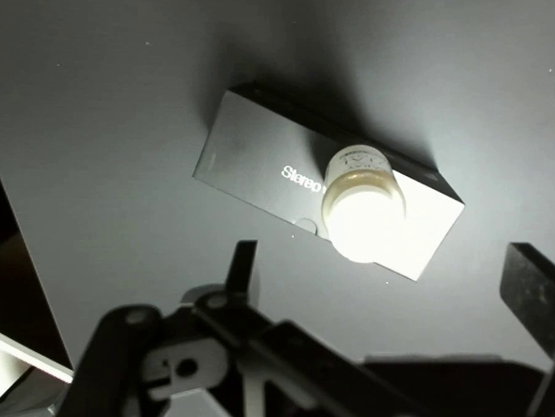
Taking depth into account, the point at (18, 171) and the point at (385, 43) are 39.9 cm apart.
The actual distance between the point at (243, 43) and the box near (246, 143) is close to 12.5 cm.
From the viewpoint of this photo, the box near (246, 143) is 34.7 cm away.
